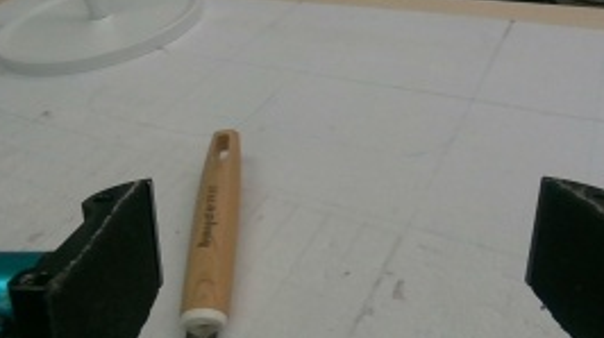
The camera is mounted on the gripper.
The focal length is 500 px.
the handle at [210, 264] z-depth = 0.220 m
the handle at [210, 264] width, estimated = 0.019 m
